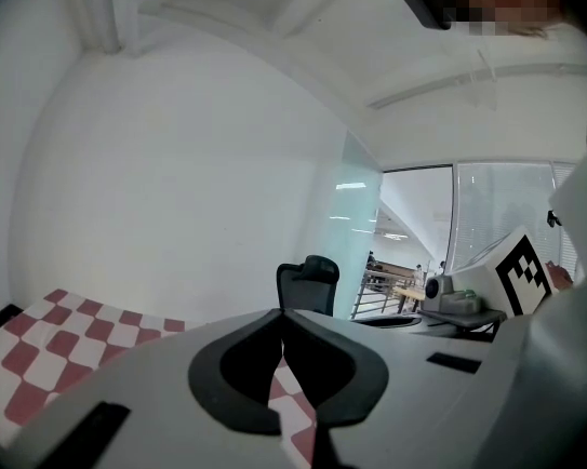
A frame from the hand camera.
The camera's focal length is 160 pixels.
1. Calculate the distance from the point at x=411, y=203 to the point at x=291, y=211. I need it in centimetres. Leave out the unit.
260.6
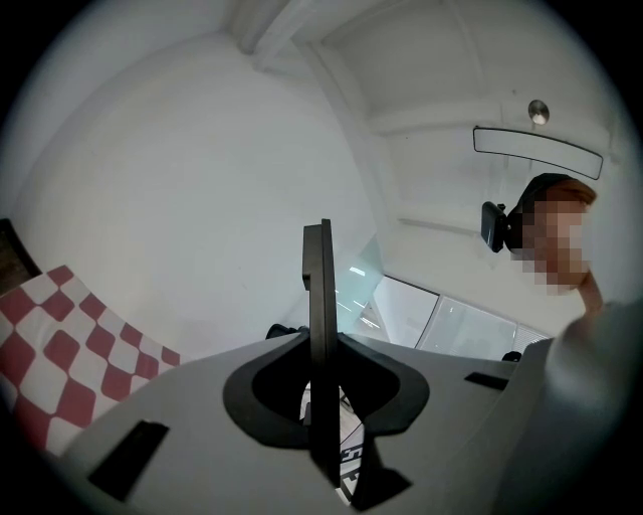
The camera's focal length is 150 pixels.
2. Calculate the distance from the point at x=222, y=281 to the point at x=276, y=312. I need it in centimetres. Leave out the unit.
54.2
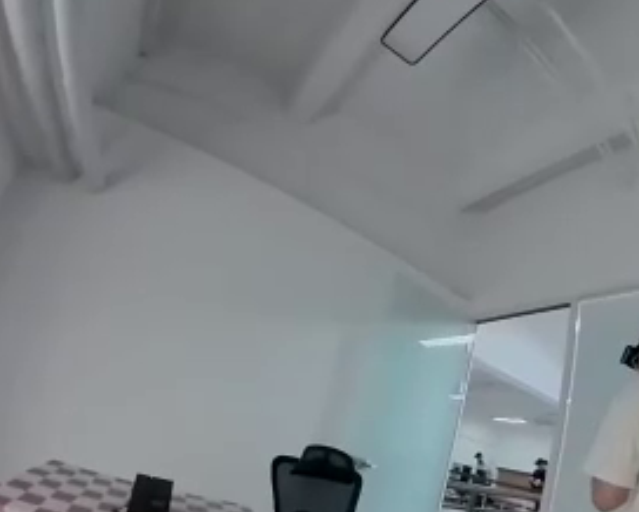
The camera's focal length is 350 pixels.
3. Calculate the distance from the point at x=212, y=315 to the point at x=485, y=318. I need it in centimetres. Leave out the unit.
202.0
